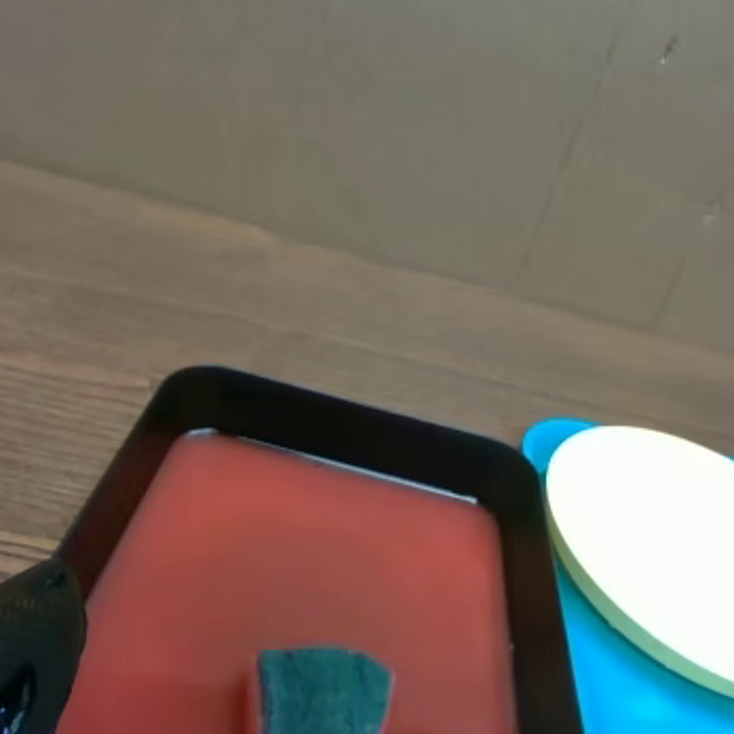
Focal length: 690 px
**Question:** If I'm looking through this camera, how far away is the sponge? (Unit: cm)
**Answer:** 22.4 cm

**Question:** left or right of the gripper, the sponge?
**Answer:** left

